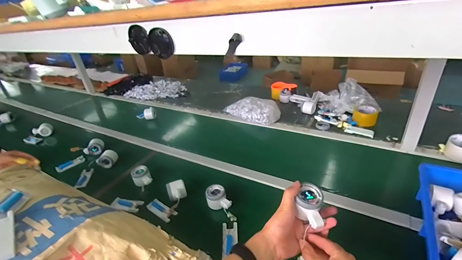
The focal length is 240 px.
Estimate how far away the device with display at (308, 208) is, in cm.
46.4
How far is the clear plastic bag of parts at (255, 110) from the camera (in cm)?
119.6
